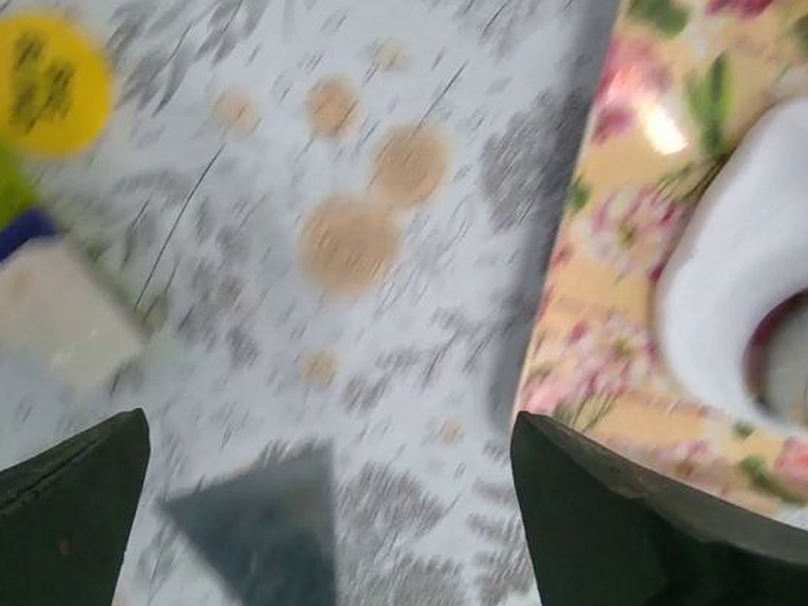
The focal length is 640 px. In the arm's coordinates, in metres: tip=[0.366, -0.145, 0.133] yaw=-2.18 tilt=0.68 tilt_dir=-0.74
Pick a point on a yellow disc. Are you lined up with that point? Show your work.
Yellow disc: pixel (39, 71)
Spot straight below the gripper: (303, 334)
Error right in the image ~ -0.097 m
Error up in the image ~ 0.101 m
Image right, in the arm's axes = (cos(yaw), sin(yaw)) = (cos(-2.18), sin(-2.18)) = (-0.572, -0.820)
Image up, in the arm's axes = (-sin(yaw), cos(yaw)) = (0.820, -0.572)
Move = error right * image right + error up * image up = -0.097 * (-0.572, -0.820) + 0.101 * (0.820, -0.572) = (0.138, 0.022) m
Target = tip + move = (0.366, -0.145) + (0.138, 0.022) = (0.504, -0.123) m
Length of the move = sqrt(0.138**2 + 0.022**2) = 0.140 m
Lined up (within 0.02 m)? 0.140 >= 0.02, so no
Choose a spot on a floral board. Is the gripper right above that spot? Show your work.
Floral board: pixel (721, 49)
Spot straight below the gripper: (303, 334)
Error right in the image ~ 0.170 m
Error up in the image ~ 0.118 m
Image right, in the arm's axes = (cos(yaw), sin(yaw)) = (cos(-2.18), sin(-2.18)) = (-0.572, -0.820)
Image up, in the arm's axes = (-sin(yaw), cos(yaw)) = (0.820, -0.572)
Move = error right * image right + error up * image up = 0.170 * (-0.572, -0.820) + 0.118 * (0.820, -0.572) = (0.000, -0.207) m
Target = tip + move = (0.366, -0.145) + (0.000, -0.207) = (0.366, -0.352) m
Length of the move = sqrt(0.000**2 + (-0.207)**2) = 0.207 m
Lined up (within 0.02 m)? 0.207 >= 0.02, so no
